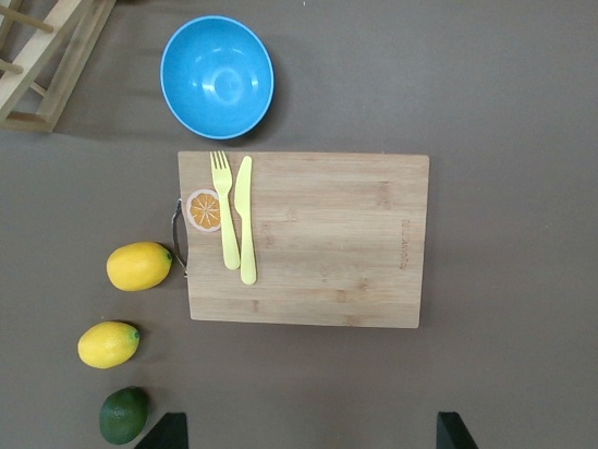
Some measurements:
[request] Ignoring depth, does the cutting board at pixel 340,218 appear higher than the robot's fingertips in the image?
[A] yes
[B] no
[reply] [A]
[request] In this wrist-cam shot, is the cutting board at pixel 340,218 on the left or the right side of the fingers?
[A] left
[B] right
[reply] [B]
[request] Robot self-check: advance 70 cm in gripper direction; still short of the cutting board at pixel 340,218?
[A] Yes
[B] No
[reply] [B]
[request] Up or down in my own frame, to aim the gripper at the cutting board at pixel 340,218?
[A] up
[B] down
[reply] [A]
